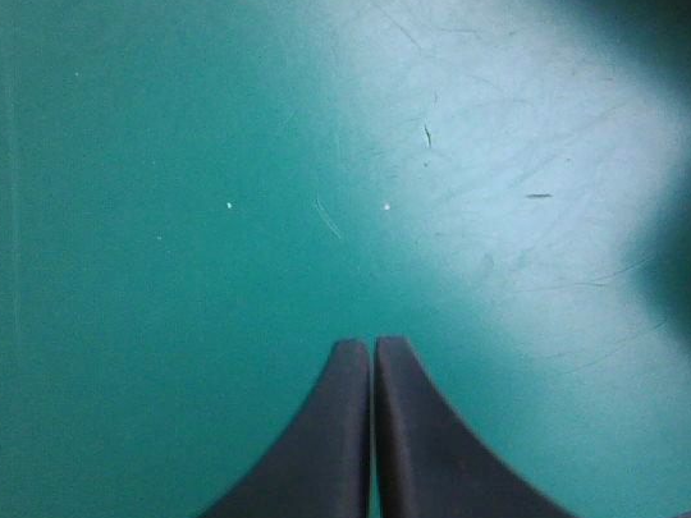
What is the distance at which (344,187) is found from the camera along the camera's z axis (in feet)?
0.847

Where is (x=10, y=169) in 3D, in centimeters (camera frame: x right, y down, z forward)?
(-14.7, -4.0, 28.3)

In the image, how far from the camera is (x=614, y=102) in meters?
0.244

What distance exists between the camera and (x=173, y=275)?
267mm

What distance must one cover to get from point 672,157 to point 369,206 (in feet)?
0.389

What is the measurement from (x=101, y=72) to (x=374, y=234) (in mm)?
141

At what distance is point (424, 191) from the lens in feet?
0.831

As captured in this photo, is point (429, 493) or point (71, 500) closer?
point (429, 493)

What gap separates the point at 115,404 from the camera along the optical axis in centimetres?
26.8

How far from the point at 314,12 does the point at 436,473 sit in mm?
232

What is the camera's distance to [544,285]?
0.244 meters

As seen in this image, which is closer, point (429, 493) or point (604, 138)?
point (429, 493)

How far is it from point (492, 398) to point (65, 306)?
17.9cm

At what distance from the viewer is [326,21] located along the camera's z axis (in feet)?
0.867

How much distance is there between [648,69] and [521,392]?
13.5cm

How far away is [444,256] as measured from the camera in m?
0.250

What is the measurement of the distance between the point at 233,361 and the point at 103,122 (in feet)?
0.390

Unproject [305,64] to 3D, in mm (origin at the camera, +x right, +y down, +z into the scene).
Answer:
(-17, -83, 264)

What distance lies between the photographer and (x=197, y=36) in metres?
0.273

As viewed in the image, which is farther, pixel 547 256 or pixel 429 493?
pixel 547 256

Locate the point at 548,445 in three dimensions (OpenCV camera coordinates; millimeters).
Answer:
(76, 70, 241)
